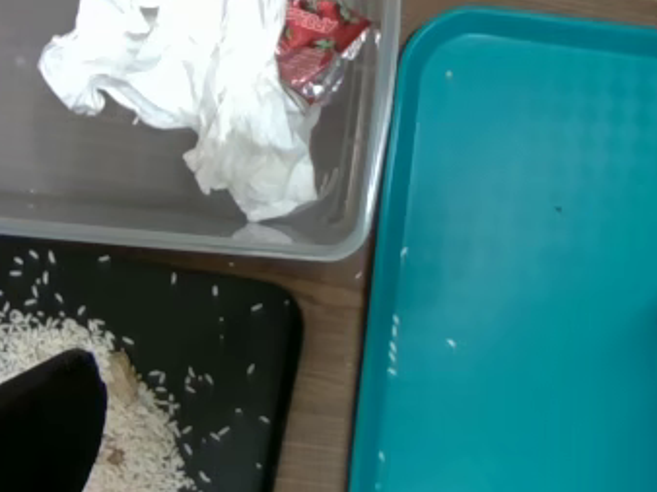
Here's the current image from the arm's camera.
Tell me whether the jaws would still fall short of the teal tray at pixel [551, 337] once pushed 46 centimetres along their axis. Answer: No
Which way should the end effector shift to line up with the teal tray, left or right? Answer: From what I can see, right.
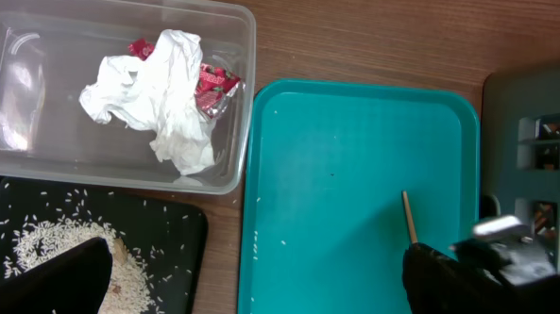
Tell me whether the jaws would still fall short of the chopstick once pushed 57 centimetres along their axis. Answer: No
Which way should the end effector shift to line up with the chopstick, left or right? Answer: From what I can see, right.
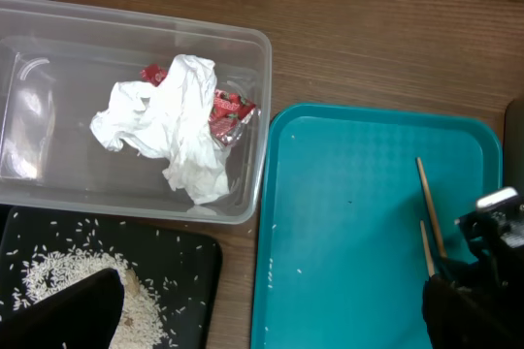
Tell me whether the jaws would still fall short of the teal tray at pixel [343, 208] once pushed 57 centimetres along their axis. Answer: No
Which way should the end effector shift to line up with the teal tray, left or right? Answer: From what I can see, right.
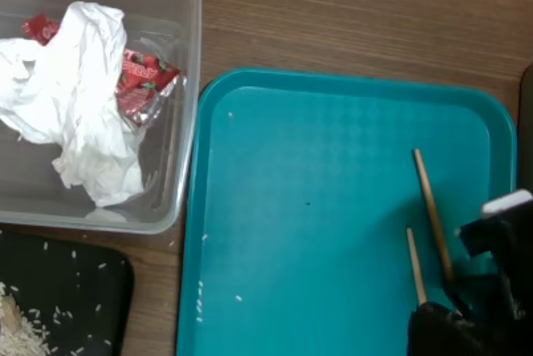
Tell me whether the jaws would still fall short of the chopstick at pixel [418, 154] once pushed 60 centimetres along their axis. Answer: No
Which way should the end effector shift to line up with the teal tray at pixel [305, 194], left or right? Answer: From what I can see, right.
